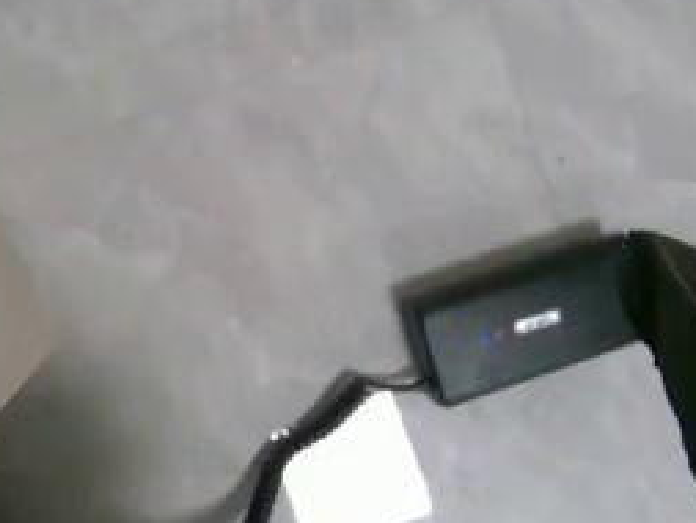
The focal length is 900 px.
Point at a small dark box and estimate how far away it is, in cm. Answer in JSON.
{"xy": [510, 320], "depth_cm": 76.9}
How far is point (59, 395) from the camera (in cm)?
76.9
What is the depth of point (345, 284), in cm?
78.6
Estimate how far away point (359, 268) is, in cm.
78.5
